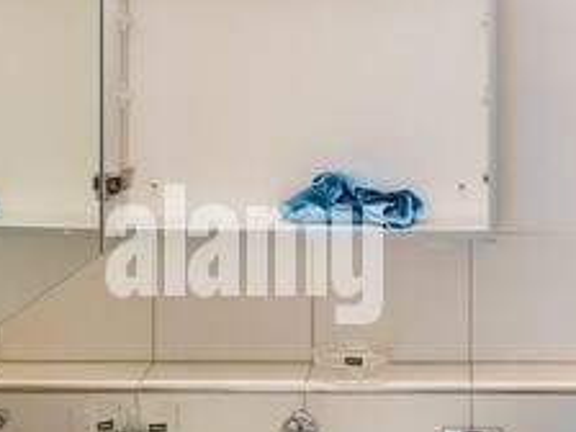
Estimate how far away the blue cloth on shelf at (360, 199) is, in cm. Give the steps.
Edge pixels: (282, 202), (424, 212)
Real size ≈ 21.3 cm
Apparent size = √((424 − 282)² + (212 − 202)²) = 142 px
Focal length ≈ 1090 px
Depth = focal length × real size ÷ apparent size = 1090 × 21.3 ÷ 142 = 163.5 cm
